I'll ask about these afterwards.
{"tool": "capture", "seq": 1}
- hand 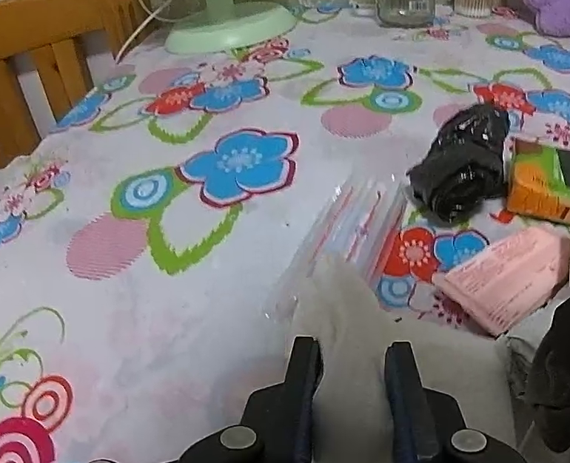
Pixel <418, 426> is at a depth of 0.08 m.
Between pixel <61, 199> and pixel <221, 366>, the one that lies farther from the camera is pixel <61, 199>.
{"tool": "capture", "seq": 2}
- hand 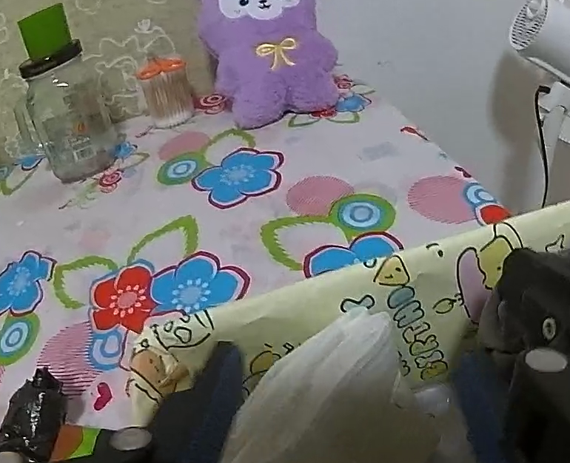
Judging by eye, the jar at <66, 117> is 0.42 m from the camera.
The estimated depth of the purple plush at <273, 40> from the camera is 0.45 m.
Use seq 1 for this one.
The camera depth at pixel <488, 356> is 0.17 m.
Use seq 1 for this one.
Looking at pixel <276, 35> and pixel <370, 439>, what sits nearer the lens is pixel <370, 439>.
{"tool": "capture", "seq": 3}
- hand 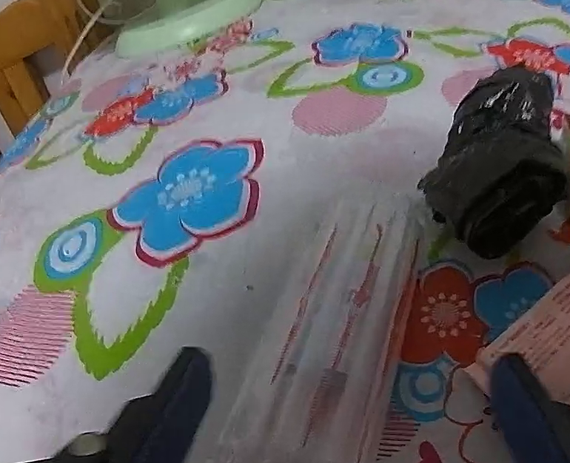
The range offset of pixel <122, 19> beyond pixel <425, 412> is 0.45 m.
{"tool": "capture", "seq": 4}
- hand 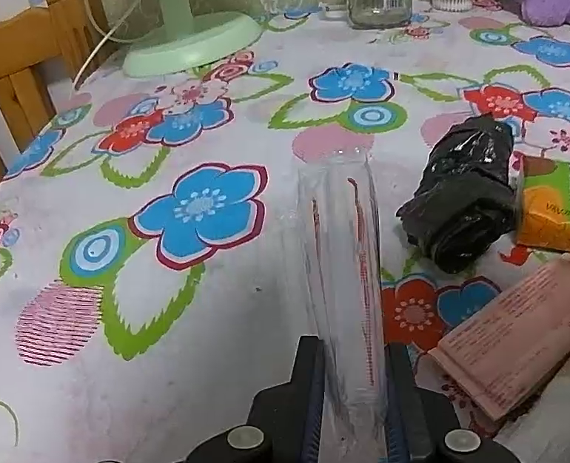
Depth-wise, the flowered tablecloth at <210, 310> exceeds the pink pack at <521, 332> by 0.05 m.
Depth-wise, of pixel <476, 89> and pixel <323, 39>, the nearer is pixel <476, 89>.
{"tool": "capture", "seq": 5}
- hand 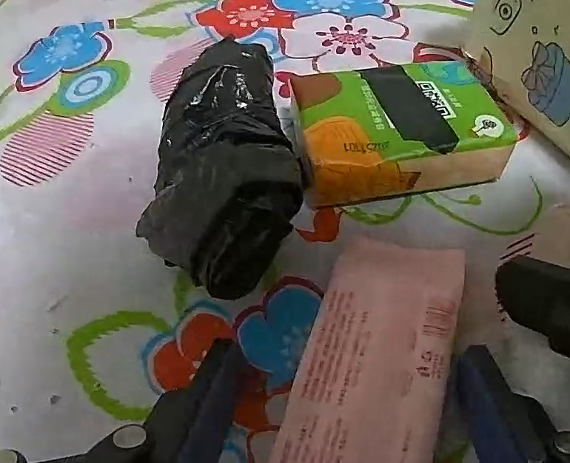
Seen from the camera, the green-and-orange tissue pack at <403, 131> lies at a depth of 0.14 m.
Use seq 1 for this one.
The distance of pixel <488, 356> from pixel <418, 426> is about 0.11 m.
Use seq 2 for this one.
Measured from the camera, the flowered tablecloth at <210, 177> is 0.41 m away.
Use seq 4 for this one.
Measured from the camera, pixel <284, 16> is 0.57 m away.
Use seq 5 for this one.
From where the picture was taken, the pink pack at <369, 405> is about 0.11 m away.
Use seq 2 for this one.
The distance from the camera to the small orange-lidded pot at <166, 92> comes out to 0.50 m.
